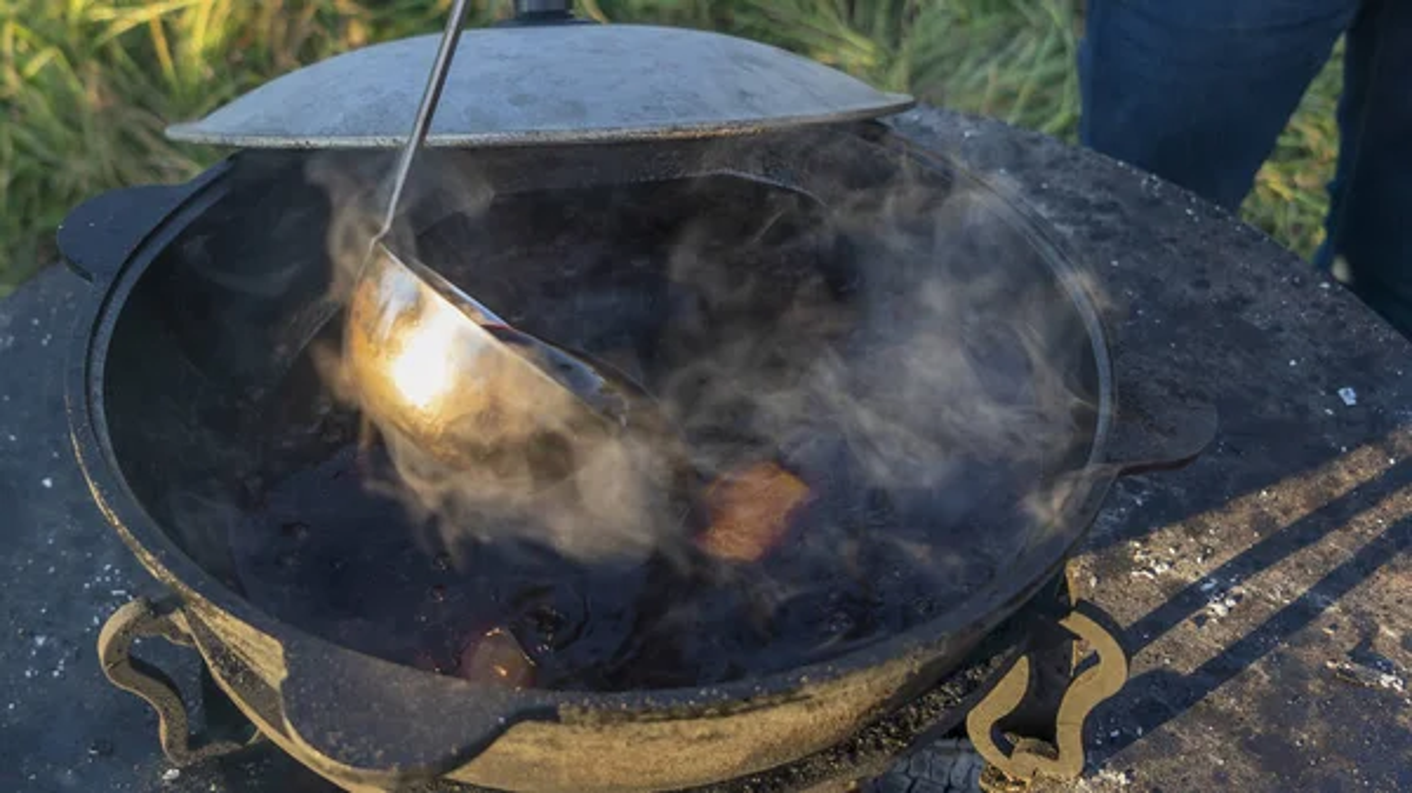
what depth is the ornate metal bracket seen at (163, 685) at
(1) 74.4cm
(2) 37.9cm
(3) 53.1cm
(1) 74.4cm
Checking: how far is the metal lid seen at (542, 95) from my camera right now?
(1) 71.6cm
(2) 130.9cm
(1) 71.6cm
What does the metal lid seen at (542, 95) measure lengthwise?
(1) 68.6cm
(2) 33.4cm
(2) 33.4cm
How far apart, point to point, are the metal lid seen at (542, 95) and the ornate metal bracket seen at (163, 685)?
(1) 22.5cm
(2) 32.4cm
(2) 32.4cm
